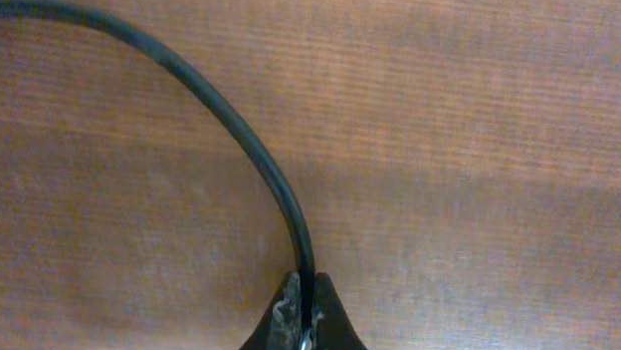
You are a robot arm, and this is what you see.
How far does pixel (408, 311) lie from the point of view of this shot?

roughly 10.8cm

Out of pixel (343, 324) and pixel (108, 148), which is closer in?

pixel (343, 324)

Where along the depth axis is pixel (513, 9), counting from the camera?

roughly 10.9cm

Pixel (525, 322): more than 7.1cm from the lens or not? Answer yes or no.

yes

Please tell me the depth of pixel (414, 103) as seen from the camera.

roughly 10.9cm

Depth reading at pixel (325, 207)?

roughly 10.8cm

